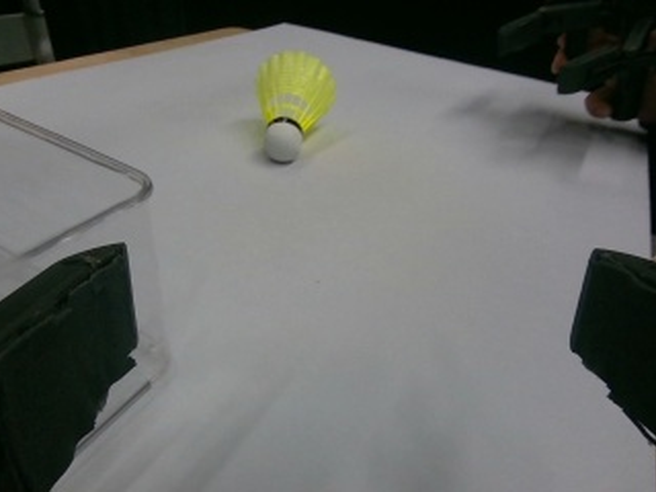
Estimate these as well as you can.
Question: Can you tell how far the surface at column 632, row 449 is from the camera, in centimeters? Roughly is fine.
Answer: Roughly 17 centimeters

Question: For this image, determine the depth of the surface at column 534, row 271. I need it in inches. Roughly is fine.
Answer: Roughly 10 inches

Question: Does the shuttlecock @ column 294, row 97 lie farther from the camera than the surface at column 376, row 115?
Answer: No

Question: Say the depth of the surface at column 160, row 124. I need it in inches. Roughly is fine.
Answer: Roughly 13 inches

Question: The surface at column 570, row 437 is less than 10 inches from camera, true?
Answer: Yes

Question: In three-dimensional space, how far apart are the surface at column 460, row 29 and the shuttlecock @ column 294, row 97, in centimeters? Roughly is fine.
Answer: Roughly 46 centimeters

